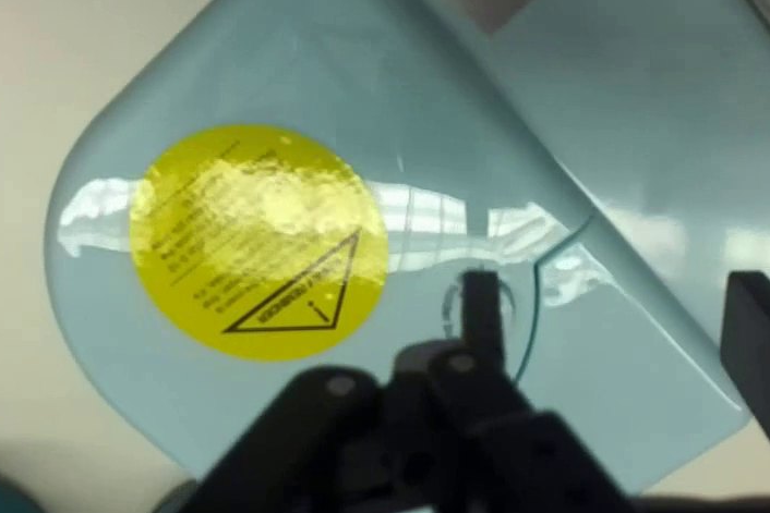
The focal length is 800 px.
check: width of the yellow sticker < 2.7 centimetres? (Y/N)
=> N
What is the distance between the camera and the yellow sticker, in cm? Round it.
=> Around 20 centimetres.
